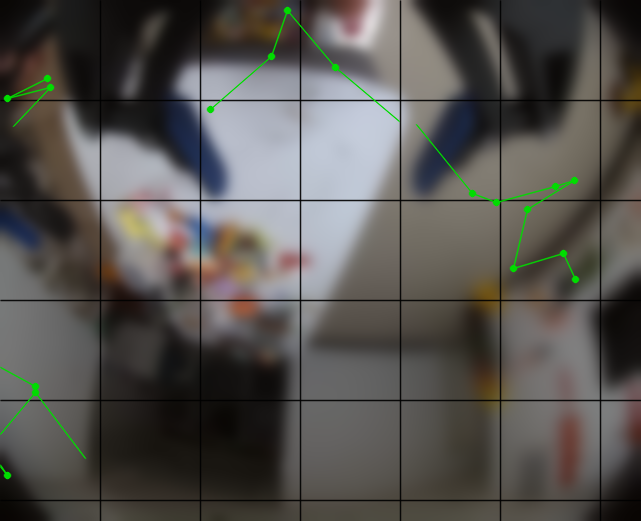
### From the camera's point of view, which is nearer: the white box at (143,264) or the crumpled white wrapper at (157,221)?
crumpled white wrapper

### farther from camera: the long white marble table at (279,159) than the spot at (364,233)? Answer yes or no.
No.

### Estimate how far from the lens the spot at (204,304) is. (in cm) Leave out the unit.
83

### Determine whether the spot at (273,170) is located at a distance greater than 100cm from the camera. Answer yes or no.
No.

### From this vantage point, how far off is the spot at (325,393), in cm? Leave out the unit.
300

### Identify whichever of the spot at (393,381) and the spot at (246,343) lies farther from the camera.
spot at (393,381)

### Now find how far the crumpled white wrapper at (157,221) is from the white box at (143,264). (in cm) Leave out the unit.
19

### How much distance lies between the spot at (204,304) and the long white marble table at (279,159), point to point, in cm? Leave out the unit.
63

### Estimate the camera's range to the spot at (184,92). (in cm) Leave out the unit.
31

